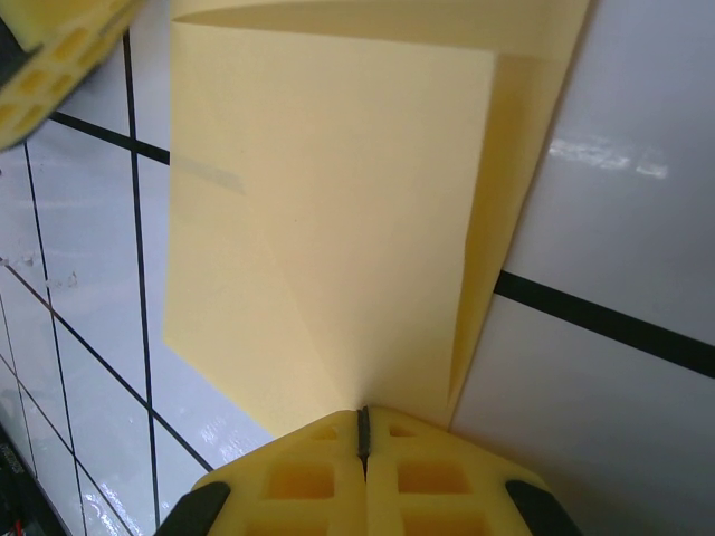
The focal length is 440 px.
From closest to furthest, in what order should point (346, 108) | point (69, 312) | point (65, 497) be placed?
point (346, 108)
point (69, 312)
point (65, 497)

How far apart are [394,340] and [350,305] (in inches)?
0.48

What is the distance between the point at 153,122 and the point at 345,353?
85 millimetres

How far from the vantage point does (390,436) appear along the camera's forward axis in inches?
3.08

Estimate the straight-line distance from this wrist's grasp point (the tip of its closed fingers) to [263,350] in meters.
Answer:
0.035

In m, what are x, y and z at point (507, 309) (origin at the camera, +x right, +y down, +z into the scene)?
(0.024, 0.006, 0.069)

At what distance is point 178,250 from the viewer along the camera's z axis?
129mm

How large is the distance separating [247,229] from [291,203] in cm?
1.7

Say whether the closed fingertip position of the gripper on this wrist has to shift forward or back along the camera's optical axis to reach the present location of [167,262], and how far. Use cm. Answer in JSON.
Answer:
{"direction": "forward", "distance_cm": 4.2}

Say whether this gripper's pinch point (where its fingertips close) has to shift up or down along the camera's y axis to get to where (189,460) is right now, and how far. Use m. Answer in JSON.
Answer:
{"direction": "down", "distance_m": 0.034}

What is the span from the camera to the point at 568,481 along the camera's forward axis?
0.069 metres

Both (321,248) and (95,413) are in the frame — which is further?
(95,413)

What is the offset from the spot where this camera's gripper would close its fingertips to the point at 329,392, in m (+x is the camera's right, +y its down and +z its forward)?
(-0.008, -0.007, 0.007)

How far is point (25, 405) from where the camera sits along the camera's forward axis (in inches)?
12.82

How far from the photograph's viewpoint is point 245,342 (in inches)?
4.59

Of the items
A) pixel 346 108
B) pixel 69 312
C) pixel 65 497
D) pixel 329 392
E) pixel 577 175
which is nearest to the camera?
pixel 577 175

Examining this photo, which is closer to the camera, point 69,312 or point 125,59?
point 125,59

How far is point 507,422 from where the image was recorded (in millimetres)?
74

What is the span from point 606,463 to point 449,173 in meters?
0.049

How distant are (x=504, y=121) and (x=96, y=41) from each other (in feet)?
0.319

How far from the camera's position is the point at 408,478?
7.1 centimetres

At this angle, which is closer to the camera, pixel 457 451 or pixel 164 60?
pixel 457 451

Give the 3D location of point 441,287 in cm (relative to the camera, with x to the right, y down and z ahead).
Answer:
(1.4, 0.2, 7.4)

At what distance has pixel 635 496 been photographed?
0.063 meters

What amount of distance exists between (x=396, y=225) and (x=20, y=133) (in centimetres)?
10.2

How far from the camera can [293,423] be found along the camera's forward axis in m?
0.112

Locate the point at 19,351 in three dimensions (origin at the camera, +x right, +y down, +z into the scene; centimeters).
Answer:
(-22.7, 5.3, 29.4)
